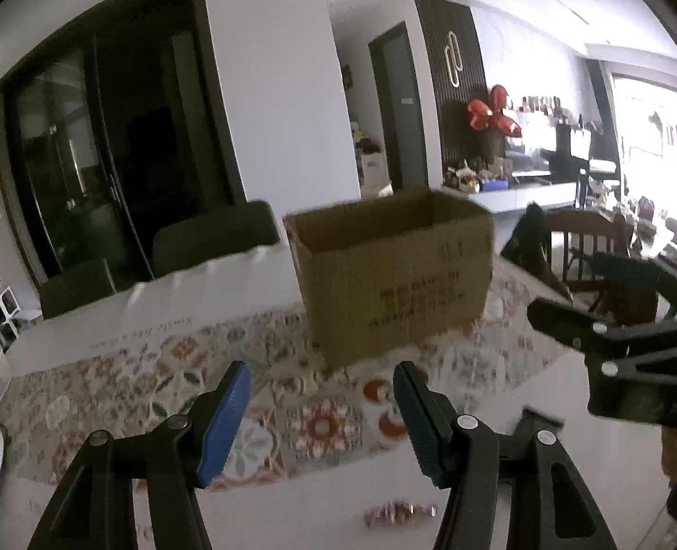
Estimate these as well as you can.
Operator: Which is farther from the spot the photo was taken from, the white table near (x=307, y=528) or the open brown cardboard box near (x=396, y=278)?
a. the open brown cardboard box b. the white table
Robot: a
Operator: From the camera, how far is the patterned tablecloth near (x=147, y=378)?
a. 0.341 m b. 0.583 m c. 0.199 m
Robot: a
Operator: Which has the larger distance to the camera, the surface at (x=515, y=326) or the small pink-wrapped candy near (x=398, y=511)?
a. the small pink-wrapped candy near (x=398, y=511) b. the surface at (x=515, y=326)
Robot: b
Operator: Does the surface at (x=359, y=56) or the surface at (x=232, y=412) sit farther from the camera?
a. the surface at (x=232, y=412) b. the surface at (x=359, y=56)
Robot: b
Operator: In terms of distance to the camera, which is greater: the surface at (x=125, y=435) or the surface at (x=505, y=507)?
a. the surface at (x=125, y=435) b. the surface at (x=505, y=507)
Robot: a
